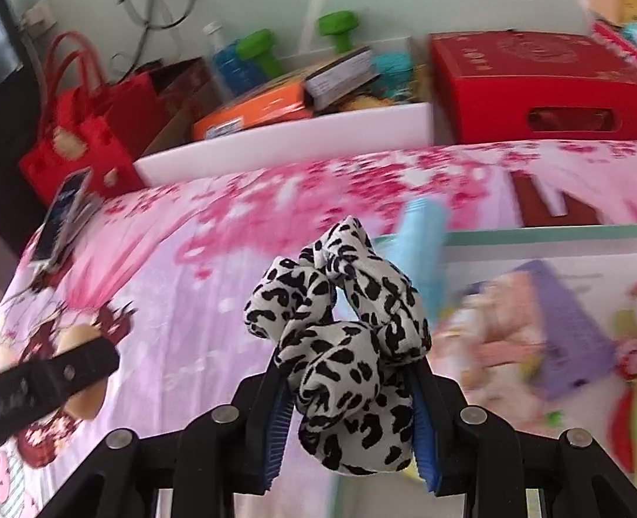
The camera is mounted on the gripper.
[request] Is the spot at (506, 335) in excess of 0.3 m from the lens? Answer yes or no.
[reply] No
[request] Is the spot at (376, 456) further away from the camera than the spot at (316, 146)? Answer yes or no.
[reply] No
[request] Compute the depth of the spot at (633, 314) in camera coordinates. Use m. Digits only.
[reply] 0.179
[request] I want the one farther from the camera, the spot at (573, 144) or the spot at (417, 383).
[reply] spot at (573, 144)
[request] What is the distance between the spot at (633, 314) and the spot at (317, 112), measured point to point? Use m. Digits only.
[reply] 0.374
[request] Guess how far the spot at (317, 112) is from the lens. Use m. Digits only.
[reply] 0.394
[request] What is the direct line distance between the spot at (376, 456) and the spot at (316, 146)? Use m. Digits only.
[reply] 0.379
